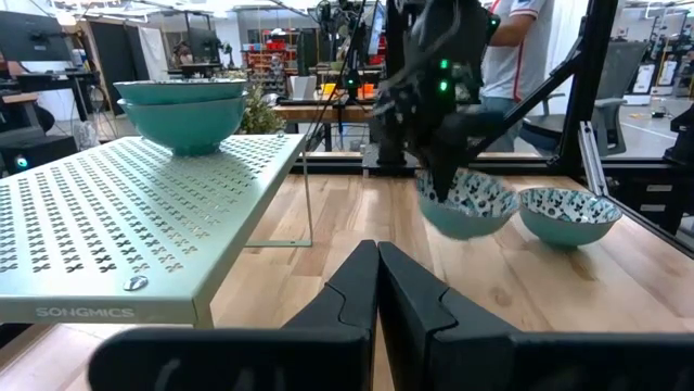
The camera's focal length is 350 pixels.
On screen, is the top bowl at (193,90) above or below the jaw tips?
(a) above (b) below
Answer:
a
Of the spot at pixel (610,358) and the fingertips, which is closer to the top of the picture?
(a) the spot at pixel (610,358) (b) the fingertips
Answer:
b
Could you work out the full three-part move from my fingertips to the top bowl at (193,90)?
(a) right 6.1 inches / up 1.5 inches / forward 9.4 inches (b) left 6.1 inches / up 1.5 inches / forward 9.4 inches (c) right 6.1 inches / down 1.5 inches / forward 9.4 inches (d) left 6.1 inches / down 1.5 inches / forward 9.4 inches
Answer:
b
